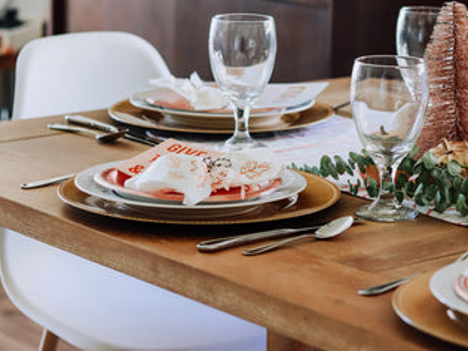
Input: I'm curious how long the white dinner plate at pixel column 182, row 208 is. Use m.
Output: 0.27
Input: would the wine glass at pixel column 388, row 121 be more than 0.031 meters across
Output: Yes.
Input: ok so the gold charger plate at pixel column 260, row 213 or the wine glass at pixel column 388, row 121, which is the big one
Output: gold charger plate
